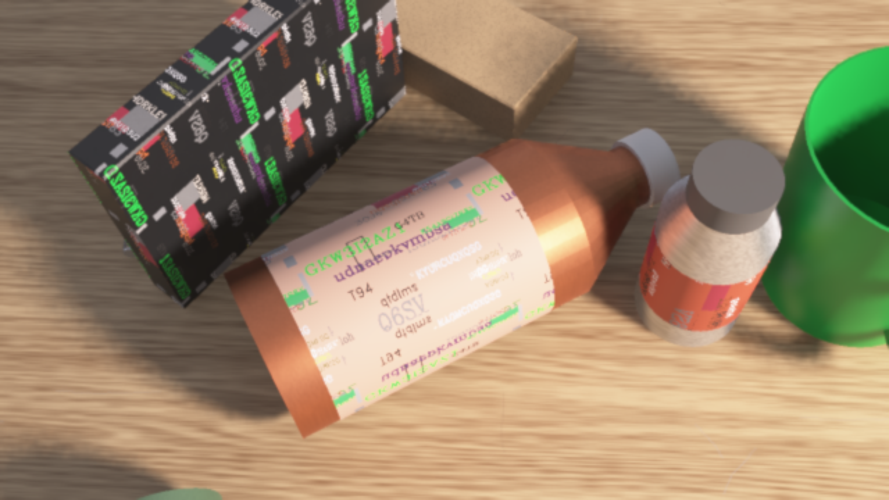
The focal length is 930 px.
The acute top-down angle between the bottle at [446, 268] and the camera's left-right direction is 28°.
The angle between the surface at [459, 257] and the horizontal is 25°.
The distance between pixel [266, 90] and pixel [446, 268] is 10 cm.
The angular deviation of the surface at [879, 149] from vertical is 5°.
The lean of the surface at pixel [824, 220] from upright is 3°.
